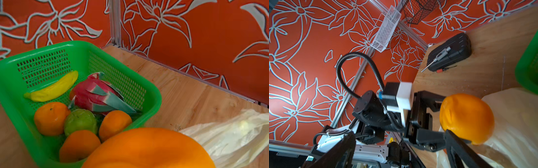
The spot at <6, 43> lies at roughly 19.0 in from the camera.
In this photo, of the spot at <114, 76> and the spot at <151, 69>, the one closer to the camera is the spot at <114, 76>.
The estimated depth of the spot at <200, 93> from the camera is 21.0 in.
